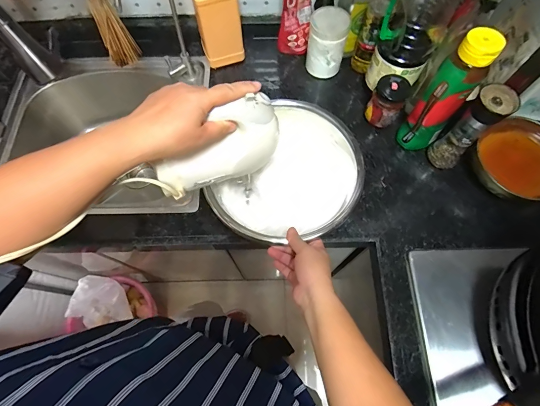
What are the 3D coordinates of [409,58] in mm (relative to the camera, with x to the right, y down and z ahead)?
(267, -276, 587)

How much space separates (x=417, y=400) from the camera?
0.475 meters

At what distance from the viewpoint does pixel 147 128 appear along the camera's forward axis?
30.0 centimetres

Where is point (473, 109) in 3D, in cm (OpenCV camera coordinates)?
(35.4, -16.3, 53.6)

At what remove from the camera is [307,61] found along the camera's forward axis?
27.76 inches

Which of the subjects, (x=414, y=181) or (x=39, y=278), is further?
(x=39, y=278)

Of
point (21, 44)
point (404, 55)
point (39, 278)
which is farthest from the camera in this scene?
point (39, 278)

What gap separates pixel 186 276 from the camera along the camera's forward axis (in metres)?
1.216

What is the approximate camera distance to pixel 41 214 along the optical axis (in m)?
0.281

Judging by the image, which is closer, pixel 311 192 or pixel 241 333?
pixel 241 333

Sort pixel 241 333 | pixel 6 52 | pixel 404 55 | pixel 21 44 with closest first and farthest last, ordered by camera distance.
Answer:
pixel 241 333, pixel 21 44, pixel 404 55, pixel 6 52

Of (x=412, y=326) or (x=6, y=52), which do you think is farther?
(x=6, y=52)

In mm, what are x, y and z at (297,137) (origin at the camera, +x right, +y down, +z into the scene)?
(52, -127, 595)

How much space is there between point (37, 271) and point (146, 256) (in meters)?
0.331

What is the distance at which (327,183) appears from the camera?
0.607 m

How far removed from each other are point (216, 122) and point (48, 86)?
629 mm

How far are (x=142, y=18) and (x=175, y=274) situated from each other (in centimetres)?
86.2

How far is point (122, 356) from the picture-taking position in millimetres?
236

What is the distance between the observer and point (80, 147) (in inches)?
11.32

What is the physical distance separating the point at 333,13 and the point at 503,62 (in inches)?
13.75

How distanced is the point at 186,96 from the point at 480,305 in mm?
561

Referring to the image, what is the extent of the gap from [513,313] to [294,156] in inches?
16.59

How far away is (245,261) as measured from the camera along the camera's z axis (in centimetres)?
122.4
